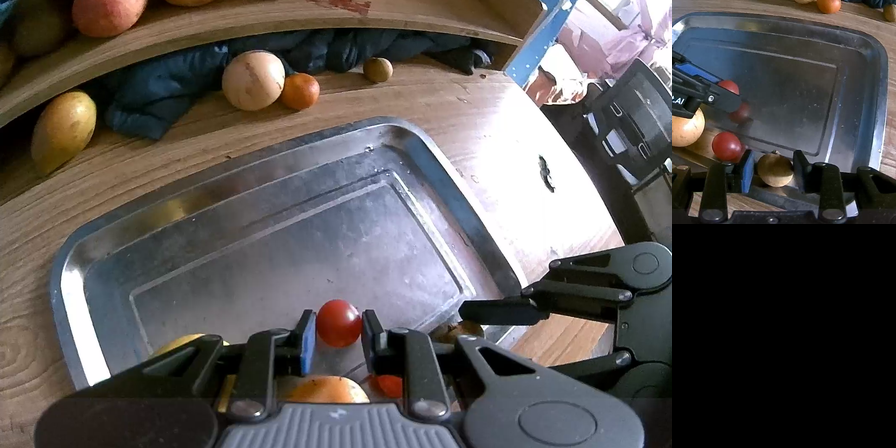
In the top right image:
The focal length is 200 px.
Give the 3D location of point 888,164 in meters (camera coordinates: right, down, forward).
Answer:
(0.096, 0.048, 0.167)

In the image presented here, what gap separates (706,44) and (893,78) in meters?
0.234

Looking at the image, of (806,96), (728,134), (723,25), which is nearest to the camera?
(728,134)

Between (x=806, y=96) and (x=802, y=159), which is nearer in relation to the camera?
(x=802, y=159)

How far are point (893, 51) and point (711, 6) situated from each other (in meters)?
0.281

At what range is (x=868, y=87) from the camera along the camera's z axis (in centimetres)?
19.8

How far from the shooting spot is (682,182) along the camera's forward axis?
2.84 inches

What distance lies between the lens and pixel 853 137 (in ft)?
0.593

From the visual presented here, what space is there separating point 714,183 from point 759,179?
0.322 ft

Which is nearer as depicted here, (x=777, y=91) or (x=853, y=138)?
(x=853, y=138)

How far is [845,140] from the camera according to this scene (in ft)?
0.592

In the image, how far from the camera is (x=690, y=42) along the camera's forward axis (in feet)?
0.834

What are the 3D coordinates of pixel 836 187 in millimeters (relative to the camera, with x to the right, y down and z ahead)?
(21, 29, 75)

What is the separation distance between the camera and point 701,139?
0.627 ft

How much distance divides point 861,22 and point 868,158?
0.591ft

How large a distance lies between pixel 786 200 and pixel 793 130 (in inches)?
2.59

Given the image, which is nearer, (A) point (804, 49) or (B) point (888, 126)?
(B) point (888, 126)

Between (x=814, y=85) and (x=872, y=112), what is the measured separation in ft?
0.212

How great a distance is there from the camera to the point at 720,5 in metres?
0.287

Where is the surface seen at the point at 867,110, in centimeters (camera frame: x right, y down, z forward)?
(8.0, -0.1, 18.7)

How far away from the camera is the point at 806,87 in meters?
0.208

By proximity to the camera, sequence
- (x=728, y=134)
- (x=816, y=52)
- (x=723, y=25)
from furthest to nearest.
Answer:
(x=723, y=25), (x=816, y=52), (x=728, y=134)

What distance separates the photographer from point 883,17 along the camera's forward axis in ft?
0.803
